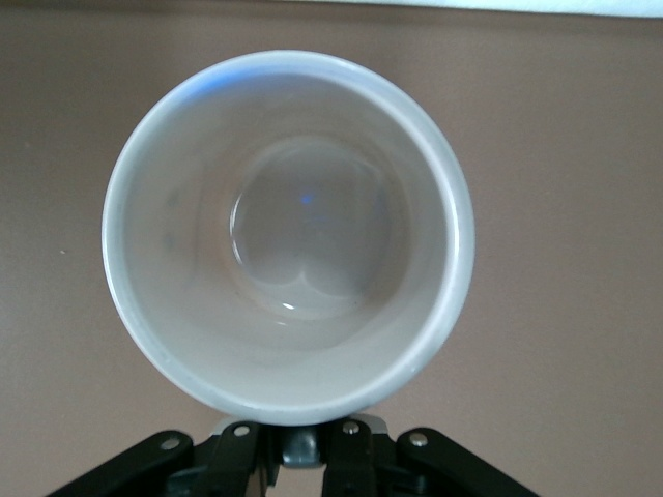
I'd like to know how much farther the surface at (631, 150) is than the surface at (335, 367) from where the camera is.
2.5 in
The surface at (439, 459) — depth?
4.0 in
Estimate the camera's range to the surface at (16, 130).
7.6 in
